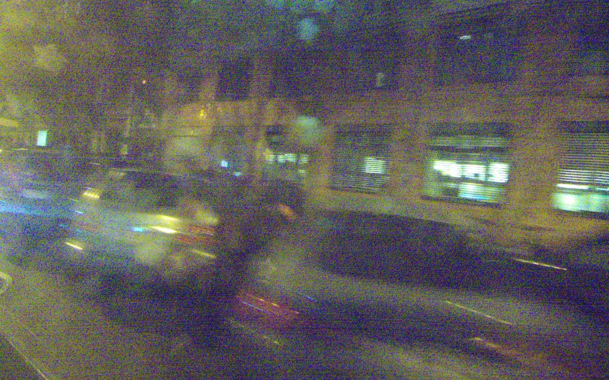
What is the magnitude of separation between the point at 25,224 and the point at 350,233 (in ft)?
16.3

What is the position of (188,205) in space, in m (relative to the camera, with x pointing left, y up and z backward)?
(1.33, -0.08, -3.56)

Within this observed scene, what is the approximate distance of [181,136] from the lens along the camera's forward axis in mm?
17940

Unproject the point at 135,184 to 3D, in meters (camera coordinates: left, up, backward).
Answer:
(2.29, 0.18, -4.21)

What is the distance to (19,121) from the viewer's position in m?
14.9

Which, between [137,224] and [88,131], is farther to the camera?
[88,131]

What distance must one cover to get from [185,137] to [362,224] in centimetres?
1769

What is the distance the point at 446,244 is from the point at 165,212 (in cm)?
278

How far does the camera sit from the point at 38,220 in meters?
4.57

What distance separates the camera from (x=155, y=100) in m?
12.2

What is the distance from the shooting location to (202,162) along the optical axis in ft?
54.9

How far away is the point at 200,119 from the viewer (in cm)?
1693

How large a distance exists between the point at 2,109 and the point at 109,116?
310 inches

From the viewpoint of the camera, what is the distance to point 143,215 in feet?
10.9

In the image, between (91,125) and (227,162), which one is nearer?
(227,162)

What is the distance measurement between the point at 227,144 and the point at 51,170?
452 inches

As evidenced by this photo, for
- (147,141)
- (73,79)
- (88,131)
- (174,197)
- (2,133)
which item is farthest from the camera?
(88,131)

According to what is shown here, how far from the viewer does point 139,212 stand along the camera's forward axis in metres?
3.35

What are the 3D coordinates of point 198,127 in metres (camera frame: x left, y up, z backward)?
(5.92, 3.74, -17.16)

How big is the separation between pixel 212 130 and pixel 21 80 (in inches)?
437

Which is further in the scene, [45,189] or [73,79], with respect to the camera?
[73,79]

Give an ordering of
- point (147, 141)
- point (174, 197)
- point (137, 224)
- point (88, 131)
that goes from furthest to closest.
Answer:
point (88, 131) > point (147, 141) > point (174, 197) > point (137, 224)

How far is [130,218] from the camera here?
3.32m
